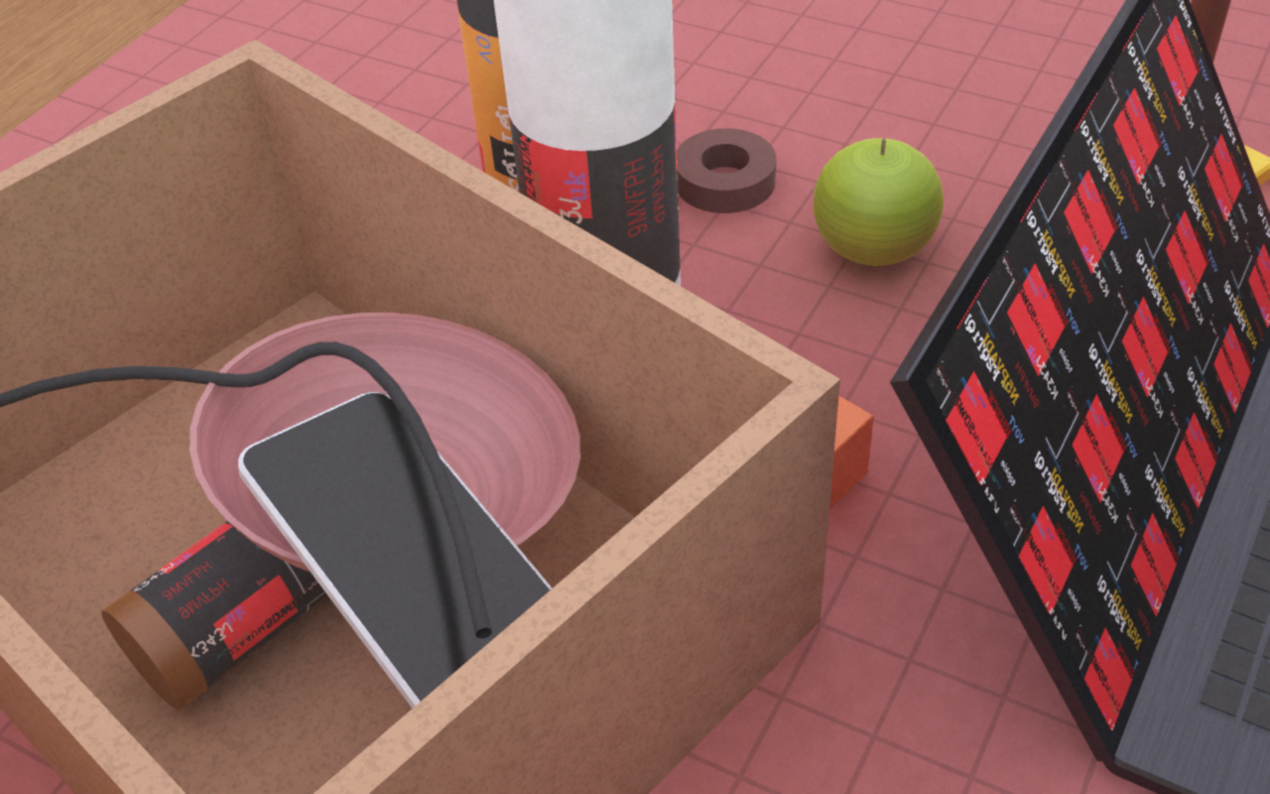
As seen in the photo, which lies farther from the camera: the spot at pixel 358,307 or the phone at 388,539? Answer in a sentence.
Answer:
The spot at pixel 358,307, it's more distant.
the depth at the spot at pixel 470,765, in centimeters? Answer in a sentence.
Answer:
The spot at pixel 470,765 sits about 49.9 cm away.
What's the range from the camera to the spot at pixel 832,511, in centimeters? Tell me briefly.
Answer:
Maybe 74.5 cm.
Which object has the greater depth, the spot at pixel 1220,177 or the spot at pixel 1140,561? Answer in a sentence.
Answer:
The spot at pixel 1220,177 is further.
Is the camera more than 40 cm away from the spot at pixel 1200,700?
Answer:
Yes.
How far is the spot at pixel 1116,641 from where the picture was taken, in centimeters? Tell me briefly.
Answer:
63.6 cm, roughly.
